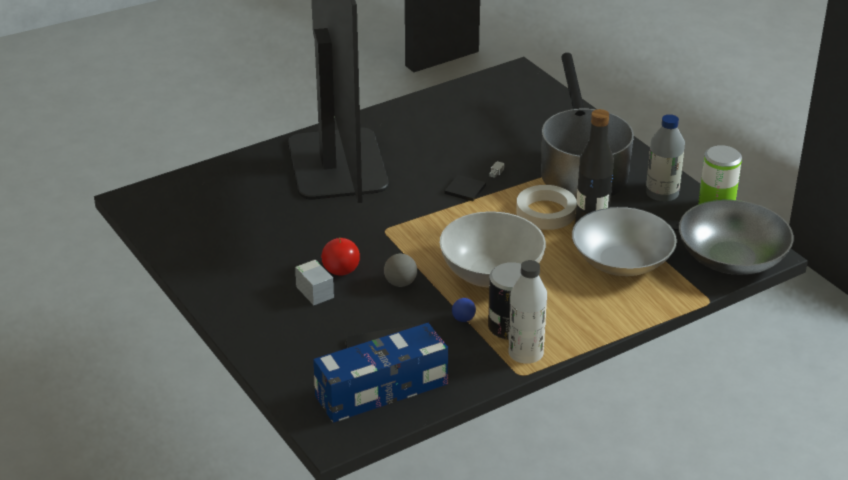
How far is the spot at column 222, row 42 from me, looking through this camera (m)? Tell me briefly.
About 5.17m from the camera.
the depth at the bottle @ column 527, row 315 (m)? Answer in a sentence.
The camera is 2.43m from the bottle @ column 527, row 315.
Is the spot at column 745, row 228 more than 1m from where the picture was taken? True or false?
true
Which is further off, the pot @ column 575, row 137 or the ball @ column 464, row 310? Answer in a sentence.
It's the pot.
